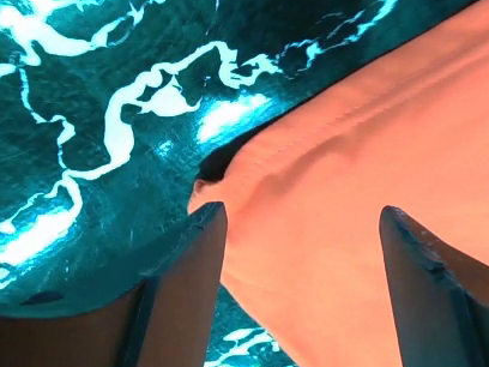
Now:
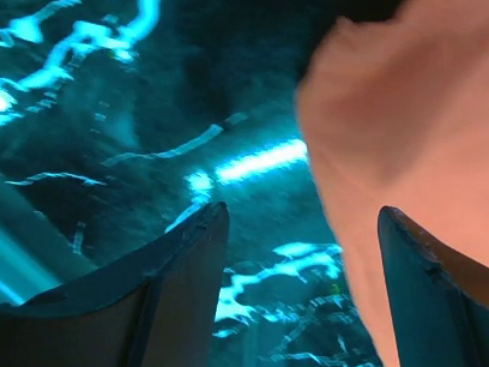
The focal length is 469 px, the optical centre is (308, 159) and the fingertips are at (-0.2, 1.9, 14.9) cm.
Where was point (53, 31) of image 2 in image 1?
[22, 225]
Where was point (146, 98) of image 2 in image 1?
[93, 251]
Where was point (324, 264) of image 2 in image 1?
[265, 341]
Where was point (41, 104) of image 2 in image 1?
[27, 270]
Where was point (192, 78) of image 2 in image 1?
[118, 232]
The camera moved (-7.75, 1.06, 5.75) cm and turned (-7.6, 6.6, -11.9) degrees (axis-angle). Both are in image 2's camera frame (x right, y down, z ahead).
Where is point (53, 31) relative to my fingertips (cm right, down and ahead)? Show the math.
Match in image 1: (22, 225)
Lens distortion: small
With the camera's turn undone = (22, 225) rotated by (7.6, -6.6, 11.9) degrees = (-59, 95)
Shift in x = -59 - 53 = -112 px
Pixels from centre = -59 - 308 = -367 px
Depth = (focal length * move right - pixels from centre * move ahead) / shift = (469 * (-7.75) - (-367) * 5.75) / (-112) = (-3634.75 - (-2110.25)) / (-112) = -1524.5 / (-112) = 13.6 cm
Right of the camera = (x - centre x) * depth / focal length = (53 - 308) * 13.6 / 469 = -7.4 cm
Down from the camera = (y - centre y) * depth / focal length = (31 - 159) * 13.6 / 469 = -3.7 cm
Offset = (right, down, depth) - fingertips = (-7.4, -3.7, 13.6) - (-0.2, 1.9, 14.9) = (-7.2, -5.6, -1.3) cm
Between the fingers? no
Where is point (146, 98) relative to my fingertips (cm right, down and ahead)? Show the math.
Match in image 1: (93, 251)
Lens distortion: small
With the camera's turn undone = (93, 251) rotated by (7.6, -6.6, 11.9) degrees = (18, 138)
Shift in x = 18 - 146 = -128 px
Pixels from centre = 18 - 308 = -290 px
Depth = (focal length * move right - pixels from centre * move ahead) / shift = (469 * (-7.75) - (-290) * 5.75) / (-128) = (-3634.75 - (-1667.5)) / (-128) = -1967.25 / (-128) = 15.4 cm
Right of the camera = (x - centre x) * depth / focal length = (146 - 308) * 15.4 / 469 = -5.3 cm
Down from the camera = (y - centre y) * depth / focal length = (98 - 159) * 15.4 / 469 = -2.0 cm
Offset = (right, down, depth) - fingertips = (-5.3, -2.0, 15.4) - (-0.2, 1.9, 14.9) = (-5.1, -3.9, 0.5) cm
Between the fingers? no
